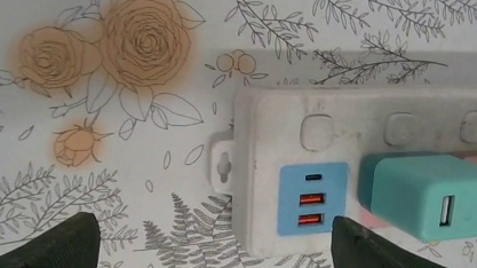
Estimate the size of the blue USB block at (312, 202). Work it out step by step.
Actual span: about 3.3 cm
Opposite edges: (312, 164), (312, 233)
Span in the image = 233 - 164 = 69 px
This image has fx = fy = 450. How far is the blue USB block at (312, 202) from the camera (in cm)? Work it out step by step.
Depth = focal length * actual span / span in the image = 450 * 3.3 / 69 = 21.5 cm
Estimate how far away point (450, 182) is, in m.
0.167
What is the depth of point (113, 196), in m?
0.216
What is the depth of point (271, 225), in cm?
20.5
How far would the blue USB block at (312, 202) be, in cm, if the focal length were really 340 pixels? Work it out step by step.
Depth = focal length * actual span / span in the image = 340 * 3.3 / 69 = 16.3 cm
